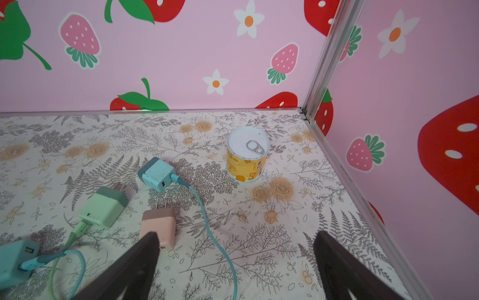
Which of left or right would make the claim 'the pink charger isn't on the gripper's ___' the truth, judging by the camera view?
Answer: Right
Which side edge of the image, right or left, would the pink charger reach first if pushed sideways along the shortest route out?
Answer: Left
